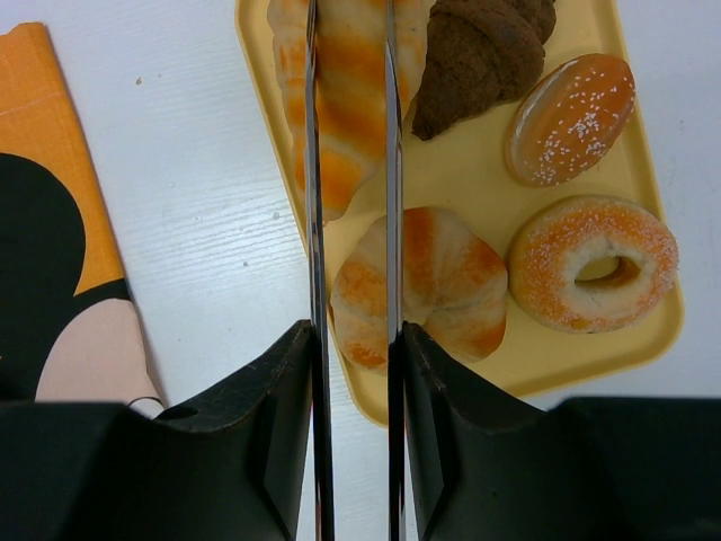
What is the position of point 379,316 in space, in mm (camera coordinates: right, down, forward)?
(13, 27, 252)

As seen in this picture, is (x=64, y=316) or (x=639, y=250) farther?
(x=64, y=316)

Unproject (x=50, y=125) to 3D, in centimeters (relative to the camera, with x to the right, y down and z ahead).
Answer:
(-19.8, -9.2, 28.3)

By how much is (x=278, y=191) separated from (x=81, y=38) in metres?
0.157

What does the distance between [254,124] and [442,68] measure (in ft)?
0.395

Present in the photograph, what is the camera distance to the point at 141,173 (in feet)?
0.945

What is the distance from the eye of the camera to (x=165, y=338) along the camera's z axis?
11.86 inches

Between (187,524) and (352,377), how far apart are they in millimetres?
243

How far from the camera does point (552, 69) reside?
0.271 m

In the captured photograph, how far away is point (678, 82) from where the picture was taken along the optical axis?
271mm

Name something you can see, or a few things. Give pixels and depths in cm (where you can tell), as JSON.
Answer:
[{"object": "long striped pastry", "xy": [349, 102], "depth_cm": 16.2}, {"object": "croissant", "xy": [439, 282], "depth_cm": 24.2}, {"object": "sugared ring doughnut", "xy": [592, 265]}, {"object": "yellow tray", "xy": [473, 169], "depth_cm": 27.8}]

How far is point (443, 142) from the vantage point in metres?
0.277

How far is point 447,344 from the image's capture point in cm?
26.8

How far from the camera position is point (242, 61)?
278mm

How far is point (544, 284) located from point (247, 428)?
0.226 meters

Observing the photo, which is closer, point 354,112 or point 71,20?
point 354,112

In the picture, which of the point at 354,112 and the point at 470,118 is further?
the point at 470,118

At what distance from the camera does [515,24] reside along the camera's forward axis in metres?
0.241
